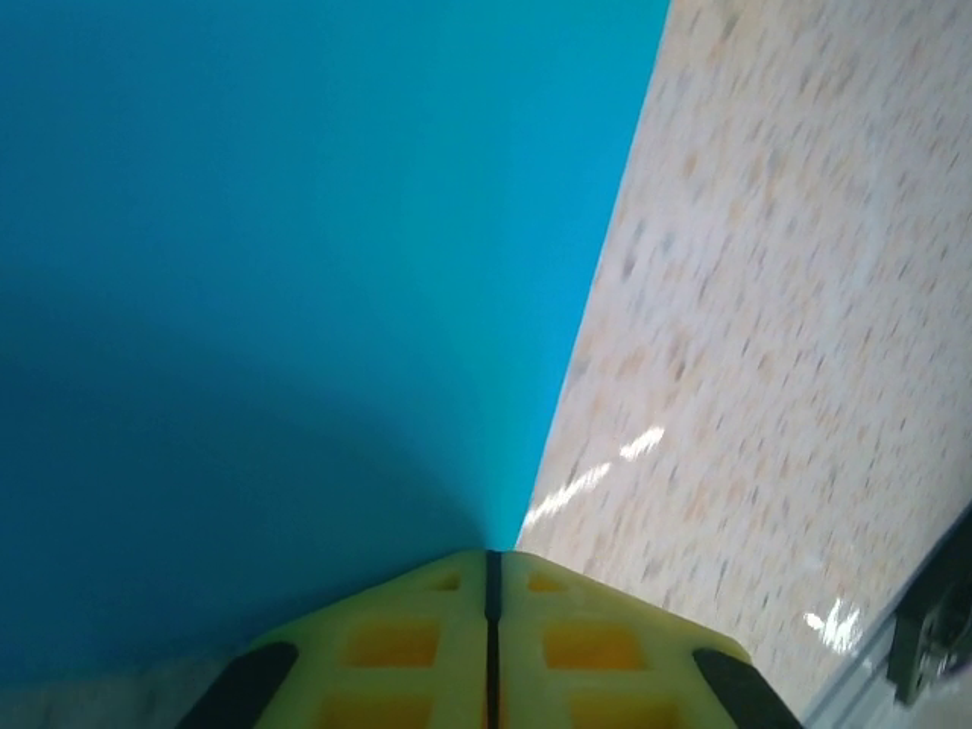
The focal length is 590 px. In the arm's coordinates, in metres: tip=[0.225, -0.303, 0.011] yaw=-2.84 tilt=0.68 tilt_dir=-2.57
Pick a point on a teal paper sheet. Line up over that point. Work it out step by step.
Teal paper sheet: pixel (301, 227)
Where the gripper would land: (486, 574)
Error right in the picture ≈ -0.025 m
Error up in the picture ≈ 0.056 m
Picture right, in the arm's axes = (cos(yaw), sin(yaw)) = (cos(-2.84), sin(-2.84)) = (-0.955, -0.297)
Picture up, in the arm's axes = (-sin(yaw), cos(yaw)) = (0.297, -0.955)
Move = error right × picture right + error up × picture up = -0.025 × (-0.955, -0.297) + 0.056 × (0.297, -0.955) = (0.041, -0.046) m
Goal = tip + move = (0.225, -0.303) + (0.041, -0.046) = (0.266, -0.349) m
Length of the move = √(0.041² + (-0.046)²) = 0.062 m
Lined up before moving (within 0.02 m)? 0.062 ≥ 0.02, so no
